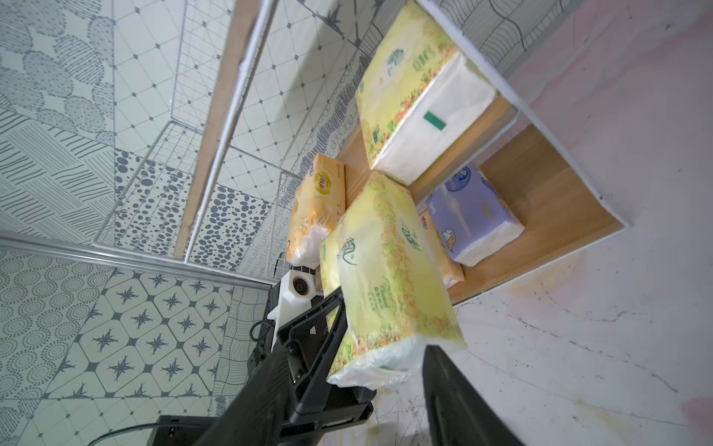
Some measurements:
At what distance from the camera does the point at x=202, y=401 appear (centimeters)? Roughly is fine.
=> 68
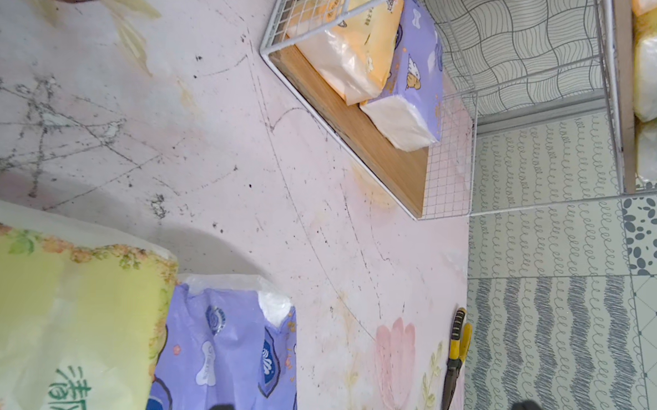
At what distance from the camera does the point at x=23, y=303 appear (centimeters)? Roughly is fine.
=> 14
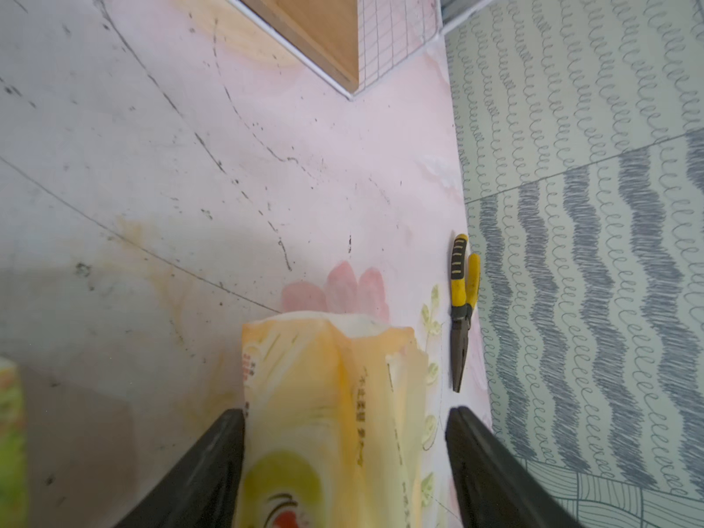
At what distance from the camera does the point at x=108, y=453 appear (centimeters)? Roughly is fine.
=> 10
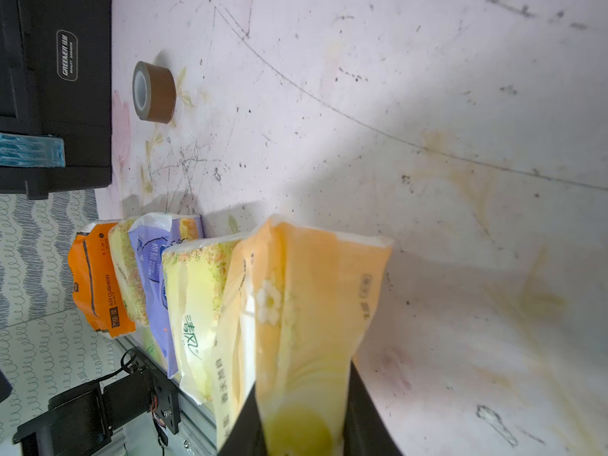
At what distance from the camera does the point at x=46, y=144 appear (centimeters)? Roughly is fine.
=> 38
